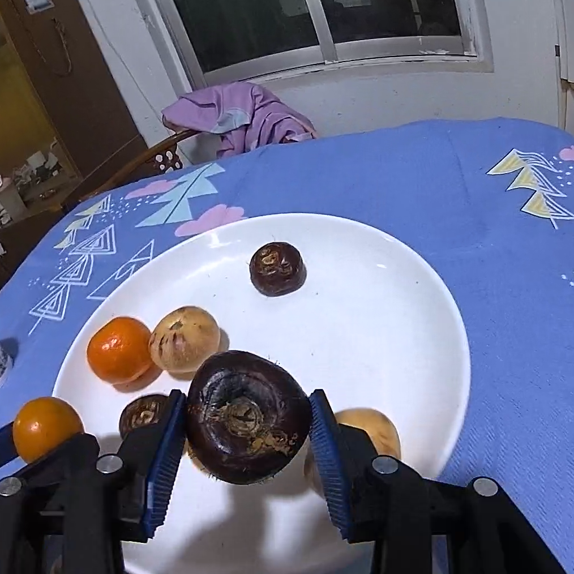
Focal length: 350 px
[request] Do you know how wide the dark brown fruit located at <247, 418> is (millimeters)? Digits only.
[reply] 41
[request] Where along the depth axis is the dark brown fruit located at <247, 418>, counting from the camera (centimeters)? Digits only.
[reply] 10.7
